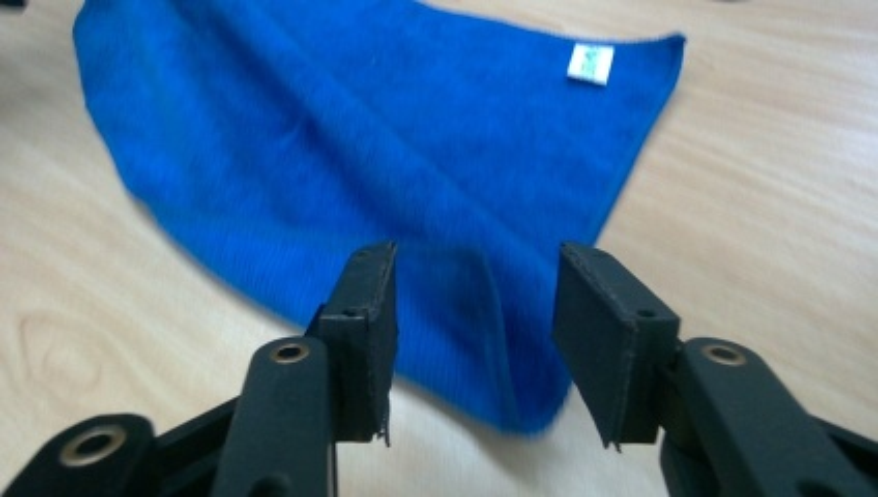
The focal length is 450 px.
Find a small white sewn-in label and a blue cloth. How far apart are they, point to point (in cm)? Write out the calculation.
Small white sewn-in label: at (593, 56), depth: about 23.7 cm
Blue cloth: at (324, 127), depth: about 19.8 cm
Gap in the image plane: about 14.0 cm
Depth gap = 23.7 - 19.8 = 3.9 cm
Distance = sqrt(gap in the image plane^2 + depth gap^2) = sqrt(14.0^2 + 3.9^2) = 14.5 cm
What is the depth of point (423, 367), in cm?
13.6
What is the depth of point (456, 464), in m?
0.129
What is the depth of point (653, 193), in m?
0.186
